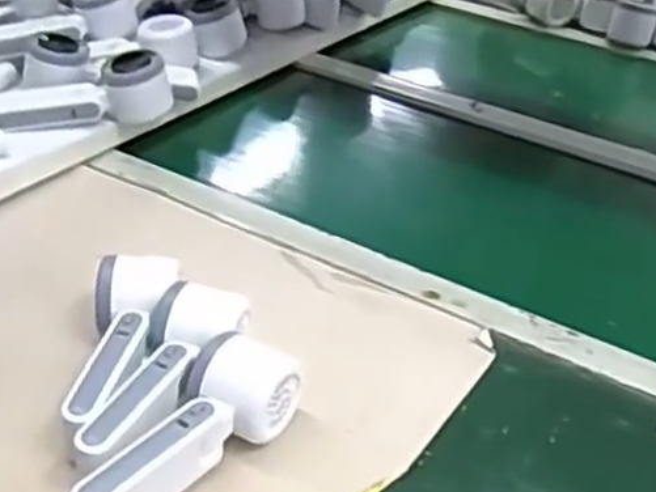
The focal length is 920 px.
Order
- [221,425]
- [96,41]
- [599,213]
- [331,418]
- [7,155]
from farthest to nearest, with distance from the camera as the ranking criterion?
[599,213]
[96,41]
[7,155]
[331,418]
[221,425]

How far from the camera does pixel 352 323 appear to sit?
68.3cm

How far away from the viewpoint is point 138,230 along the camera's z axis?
0.726 metres

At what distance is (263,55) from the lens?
106.6cm

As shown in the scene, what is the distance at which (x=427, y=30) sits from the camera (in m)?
2.037

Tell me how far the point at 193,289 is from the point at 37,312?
0.384 ft

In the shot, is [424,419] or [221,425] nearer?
[221,425]

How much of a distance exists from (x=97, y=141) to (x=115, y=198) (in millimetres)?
126

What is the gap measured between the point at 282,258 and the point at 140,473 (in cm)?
27.9

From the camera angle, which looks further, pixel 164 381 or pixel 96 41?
pixel 96 41

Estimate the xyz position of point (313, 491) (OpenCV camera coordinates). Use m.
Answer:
(-0.009, 0.146, 0.542)

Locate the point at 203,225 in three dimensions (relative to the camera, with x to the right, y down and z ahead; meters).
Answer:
(-0.103, -0.017, 0.758)

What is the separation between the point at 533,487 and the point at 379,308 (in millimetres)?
194

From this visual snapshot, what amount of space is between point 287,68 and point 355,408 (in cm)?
60.5

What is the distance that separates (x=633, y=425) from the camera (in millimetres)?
609

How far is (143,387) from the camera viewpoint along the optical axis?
0.555 meters

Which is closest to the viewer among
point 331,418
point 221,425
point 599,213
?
point 221,425

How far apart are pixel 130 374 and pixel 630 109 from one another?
37.54 inches

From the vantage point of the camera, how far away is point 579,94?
4.316 feet

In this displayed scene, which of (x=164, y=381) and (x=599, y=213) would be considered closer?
(x=164, y=381)

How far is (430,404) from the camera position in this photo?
61.5 centimetres

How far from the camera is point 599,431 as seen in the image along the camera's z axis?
1.988 ft

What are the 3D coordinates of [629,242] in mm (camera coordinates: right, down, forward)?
(614, -6, 1874)
